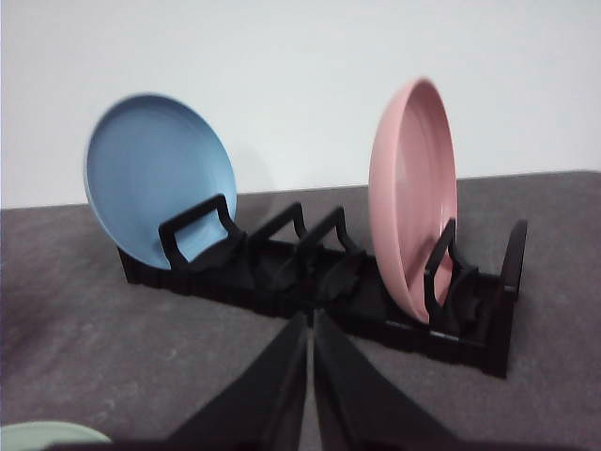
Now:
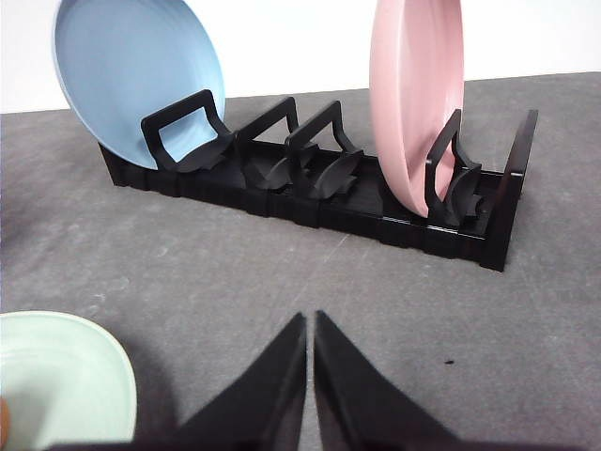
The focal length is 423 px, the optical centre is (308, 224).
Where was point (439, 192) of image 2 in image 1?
[439, 296]
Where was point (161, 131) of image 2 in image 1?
[176, 233]
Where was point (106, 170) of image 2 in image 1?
[121, 268]
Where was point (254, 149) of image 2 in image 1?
[263, 249]
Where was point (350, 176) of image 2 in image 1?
[354, 275]
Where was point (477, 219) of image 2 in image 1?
[477, 323]
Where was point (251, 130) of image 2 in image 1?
[260, 235]
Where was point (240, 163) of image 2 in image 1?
[250, 265]
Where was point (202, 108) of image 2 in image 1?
[215, 210]
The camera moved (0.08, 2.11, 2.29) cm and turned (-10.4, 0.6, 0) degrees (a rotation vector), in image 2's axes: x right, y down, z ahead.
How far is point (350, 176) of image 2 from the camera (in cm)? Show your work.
Match in image 1: (354, 275)
Lens distortion: small
With the camera's turn undone = (354, 275) rotated by (10.4, -0.6, 0) degrees = (349, 198)
Parallax in y = 198 - 176 = 22 px
Pixels from centre = 198 - 224 = -26 px
Depth = (focal length * move down - pixels from centre * move ahead) / parallax = (423 * 2.11 - (-26) * 2.29) / 22 = (892.53 - (-59.54)) / 22 = 952.07 / 22 = 43.3 cm
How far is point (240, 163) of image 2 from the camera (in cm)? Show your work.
Match in image 1: (250, 265)
Lens distortion: small
With the camera's turn undone = (250, 265) rotated by (10.4, -0.6, 0) degrees = (246, 188)
Parallax in y = 188 - 163 = 25 px
Pixels from centre = 188 - 224 = -36 px
Depth = (focal length * move down - pixels from centre * move ahead) / parallax = (423 * 2.11 - (-36) * 2.29) / 25 = (892.53 - (-82.44)) / 25 = 974.97 / 25 = 39.0 cm
